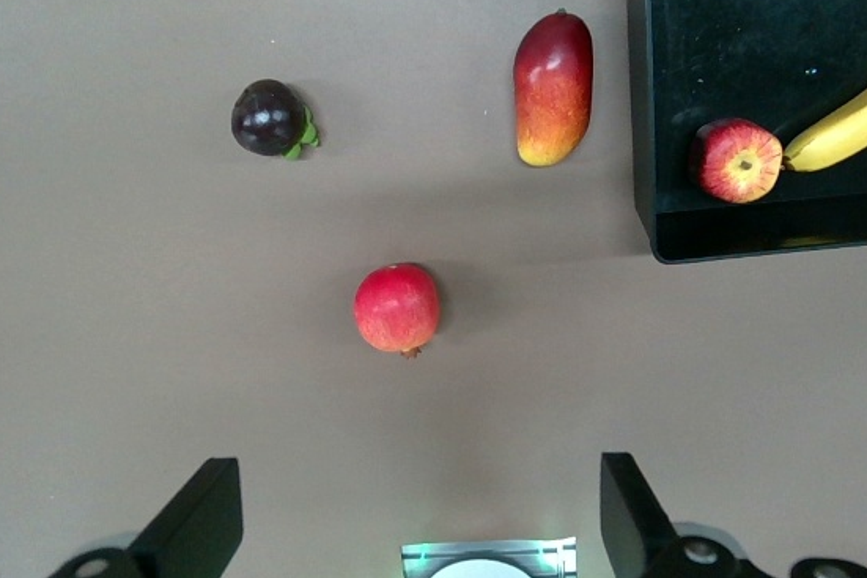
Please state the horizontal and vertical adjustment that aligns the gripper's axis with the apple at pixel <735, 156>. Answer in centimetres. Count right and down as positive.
22.3, -9.8
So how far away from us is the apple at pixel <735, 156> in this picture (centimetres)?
47.6
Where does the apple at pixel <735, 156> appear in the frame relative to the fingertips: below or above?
above
